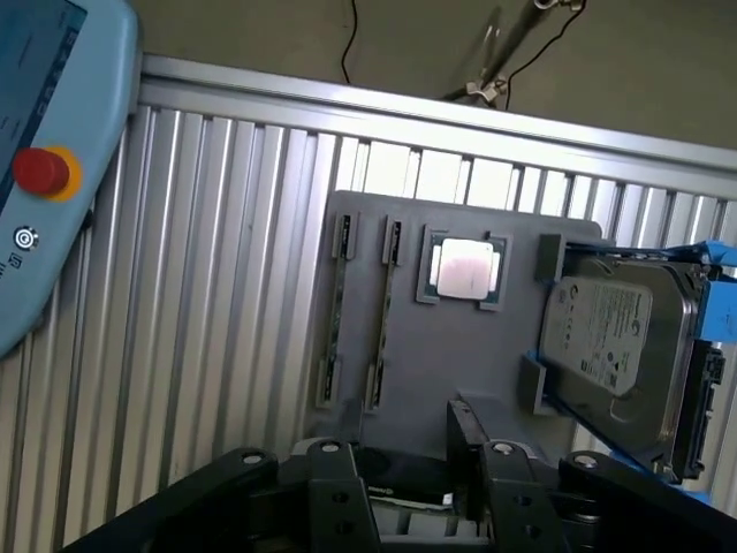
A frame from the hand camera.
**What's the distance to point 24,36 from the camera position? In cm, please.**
Point 24,36 sits about 29.4 centimeters away.

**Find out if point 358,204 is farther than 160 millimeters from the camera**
yes

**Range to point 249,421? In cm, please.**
The camera is 36.3 centimeters from point 249,421.

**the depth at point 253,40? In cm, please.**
115.8 centimeters, roughly.

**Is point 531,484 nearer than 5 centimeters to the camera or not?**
no

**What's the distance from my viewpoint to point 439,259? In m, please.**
Its depth is about 0.331 meters.

